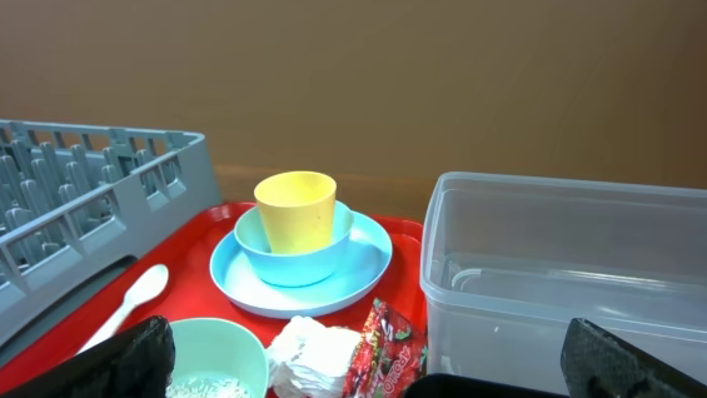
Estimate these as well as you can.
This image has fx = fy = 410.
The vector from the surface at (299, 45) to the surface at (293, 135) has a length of 5.5 inches.
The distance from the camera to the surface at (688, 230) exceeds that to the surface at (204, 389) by 2.4 inches.
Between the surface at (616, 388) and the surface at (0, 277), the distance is 15.9 inches.
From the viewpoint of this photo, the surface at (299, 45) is 23.1 inches away.
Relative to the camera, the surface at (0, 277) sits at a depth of 12.6 inches.
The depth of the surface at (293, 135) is 25.8 inches.
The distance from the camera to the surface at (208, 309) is 14.8 inches.
